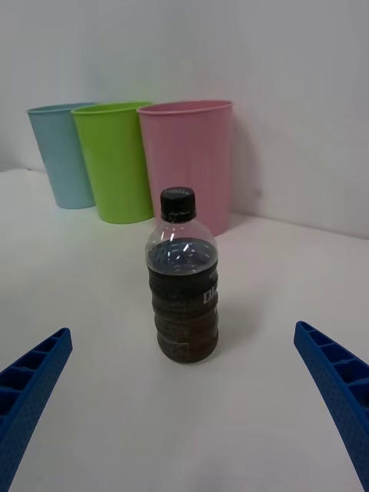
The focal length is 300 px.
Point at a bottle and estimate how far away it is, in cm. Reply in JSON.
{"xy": [182, 284], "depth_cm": 26.7}
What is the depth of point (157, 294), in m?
0.283
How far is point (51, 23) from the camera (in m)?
0.708
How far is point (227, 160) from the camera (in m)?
0.517
